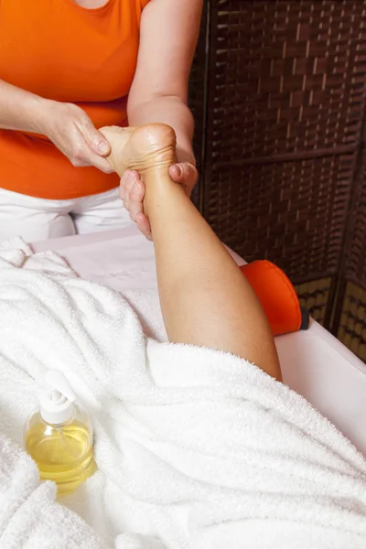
> Is the white pump cap at (57, 399)'s width under 0.3 feet? Reply YES or NO.
YES.
> Guess how far the white pump cap at (57, 399) is from the lens. (in feet)
3.6 feet.
> Depth estimate for the orange cushion at (274, 296), please. (in feet)
4.8 feet.
